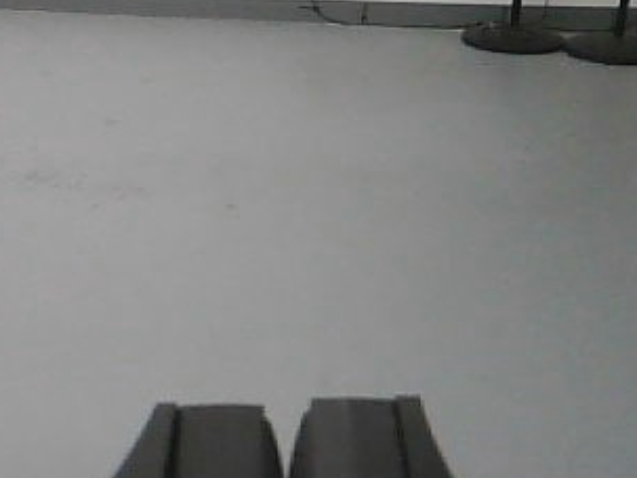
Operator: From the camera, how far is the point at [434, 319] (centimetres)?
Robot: I'd estimate 199.9 centimetres.
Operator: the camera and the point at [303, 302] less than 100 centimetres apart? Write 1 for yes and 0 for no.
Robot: 0
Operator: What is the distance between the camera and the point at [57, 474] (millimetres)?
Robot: I'd estimate 1525 millimetres.
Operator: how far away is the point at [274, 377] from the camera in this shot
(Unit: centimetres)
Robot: It's 178.7 centimetres away.
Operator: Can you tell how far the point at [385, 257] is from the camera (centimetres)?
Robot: I'd say 222.6 centimetres.
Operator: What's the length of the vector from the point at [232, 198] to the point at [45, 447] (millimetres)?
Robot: I get 1020 millimetres.
